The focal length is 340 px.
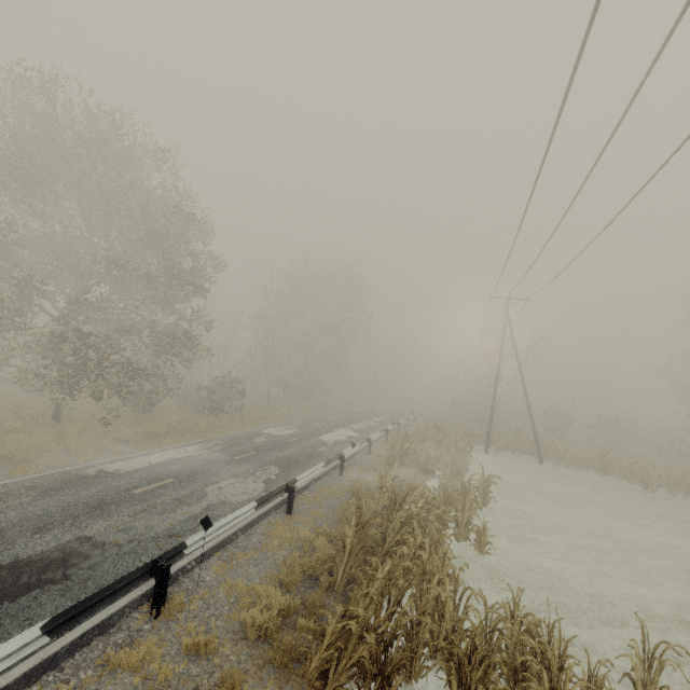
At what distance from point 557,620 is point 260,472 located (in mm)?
10714

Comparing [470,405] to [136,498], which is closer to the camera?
[136,498]

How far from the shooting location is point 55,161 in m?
16.0

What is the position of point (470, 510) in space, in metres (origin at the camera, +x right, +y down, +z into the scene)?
(4.04, 5.32, 11.09)

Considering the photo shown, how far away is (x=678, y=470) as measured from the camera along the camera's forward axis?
2092 centimetres

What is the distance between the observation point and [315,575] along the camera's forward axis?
7.65 meters

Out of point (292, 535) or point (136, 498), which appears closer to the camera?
point (292, 535)

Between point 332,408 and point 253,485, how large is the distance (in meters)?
31.2

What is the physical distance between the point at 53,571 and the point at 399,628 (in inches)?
253

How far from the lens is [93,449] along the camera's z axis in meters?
14.8

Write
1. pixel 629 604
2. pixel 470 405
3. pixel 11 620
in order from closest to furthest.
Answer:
pixel 11 620
pixel 629 604
pixel 470 405

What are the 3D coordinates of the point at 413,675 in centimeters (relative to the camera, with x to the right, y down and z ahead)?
(112, 540, 563)

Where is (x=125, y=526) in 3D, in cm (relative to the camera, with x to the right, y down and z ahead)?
(-534, 442, 839)

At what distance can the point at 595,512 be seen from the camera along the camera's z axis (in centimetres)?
1631

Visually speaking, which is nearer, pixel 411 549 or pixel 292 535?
pixel 411 549

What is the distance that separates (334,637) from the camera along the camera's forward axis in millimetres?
5039

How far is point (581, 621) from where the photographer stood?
8.23 metres

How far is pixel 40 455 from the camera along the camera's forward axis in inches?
531

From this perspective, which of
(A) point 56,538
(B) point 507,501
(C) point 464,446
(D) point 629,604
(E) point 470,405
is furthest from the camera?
(E) point 470,405

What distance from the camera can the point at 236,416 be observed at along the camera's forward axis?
1027 inches

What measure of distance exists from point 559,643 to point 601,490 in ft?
64.6
